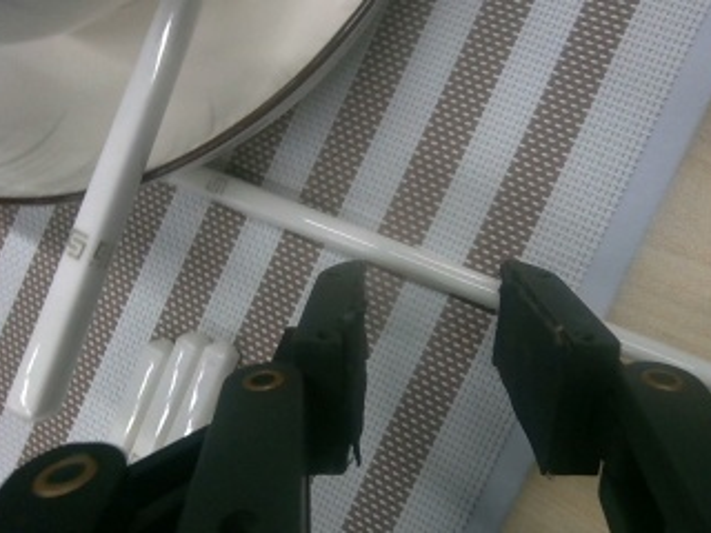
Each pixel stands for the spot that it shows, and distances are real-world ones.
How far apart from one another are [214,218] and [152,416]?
53 mm

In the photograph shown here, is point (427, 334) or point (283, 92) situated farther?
point (427, 334)

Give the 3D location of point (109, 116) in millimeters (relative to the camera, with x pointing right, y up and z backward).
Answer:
(-65, 40, -132)

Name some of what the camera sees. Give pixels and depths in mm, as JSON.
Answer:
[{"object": "white spoon handle", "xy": [107, 223], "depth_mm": 94}, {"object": "white chopstick", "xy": [285, 216], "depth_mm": 127}]

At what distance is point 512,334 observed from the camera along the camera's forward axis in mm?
83

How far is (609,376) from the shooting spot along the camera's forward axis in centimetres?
6.6

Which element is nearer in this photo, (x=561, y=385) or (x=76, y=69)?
(x=561, y=385)

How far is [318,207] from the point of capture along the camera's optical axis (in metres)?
0.126

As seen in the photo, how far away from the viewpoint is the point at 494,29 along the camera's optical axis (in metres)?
0.117

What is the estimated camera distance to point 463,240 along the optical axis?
116 millimetres

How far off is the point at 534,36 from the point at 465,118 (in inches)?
1.01

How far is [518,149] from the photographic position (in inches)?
4.48

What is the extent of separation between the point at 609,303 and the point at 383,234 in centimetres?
5.6

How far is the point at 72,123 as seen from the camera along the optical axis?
134mm

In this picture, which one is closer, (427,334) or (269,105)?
(269,105)

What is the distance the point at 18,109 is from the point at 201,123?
56 millimetres

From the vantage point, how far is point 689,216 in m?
0.120

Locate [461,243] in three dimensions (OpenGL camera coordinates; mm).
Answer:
(26, 6, -116)
